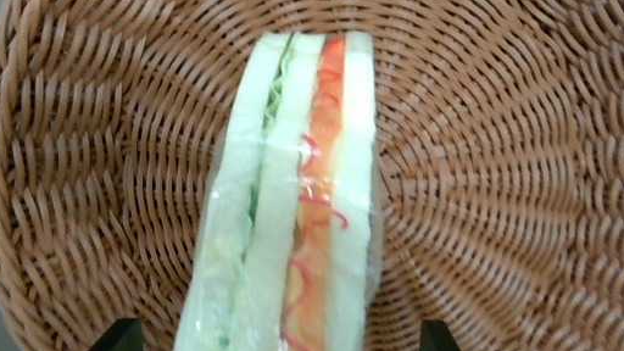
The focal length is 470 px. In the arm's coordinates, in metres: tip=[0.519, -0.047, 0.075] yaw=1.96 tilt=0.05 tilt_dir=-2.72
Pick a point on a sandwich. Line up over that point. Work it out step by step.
Sandwich: pixel (291, 243)
Where the gripper would land: (285, 328)
Gap right in the picture ≈ 0.004 m
Gap up in the picture ≈ 0.036 m
Picture right, in the arm's axes = (cos(yaw), sin(yaw)) = (cos(1.96), sin(1.96)) = (-0.379, 0.925)
Picture up, in the arm's axes = (-sin(yaw), cos(yaw)) = (-0.925, -0.379)
Move = gap right × picture right + gap up × picture up = 0.004 × (-0.379, 0.925) + 0.036 × (-0.925, -0.379) = (-0.035, -0.010) m
Target = tip + move = (0.519, -0.047) + (-0.035, -0.010) = (0.484, -0.057) m
Length of the move = √((-0.035)² + (-0.010)²) = 0.036 m
Lined up already (within 0.02 m)? 0.036 ≥ 0.02, so no
